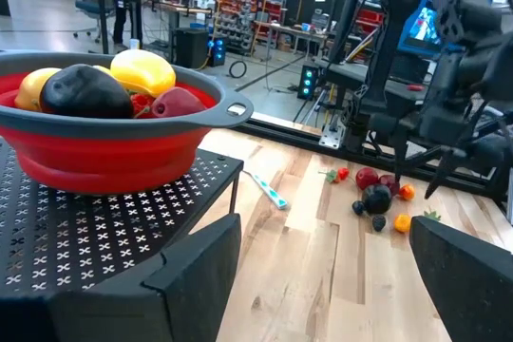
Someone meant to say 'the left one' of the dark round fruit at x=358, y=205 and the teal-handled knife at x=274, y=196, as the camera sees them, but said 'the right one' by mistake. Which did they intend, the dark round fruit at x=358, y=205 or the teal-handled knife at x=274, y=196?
the teal-handled knife

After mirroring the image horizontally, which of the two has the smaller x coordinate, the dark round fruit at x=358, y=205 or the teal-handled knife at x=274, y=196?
the dark round fruit

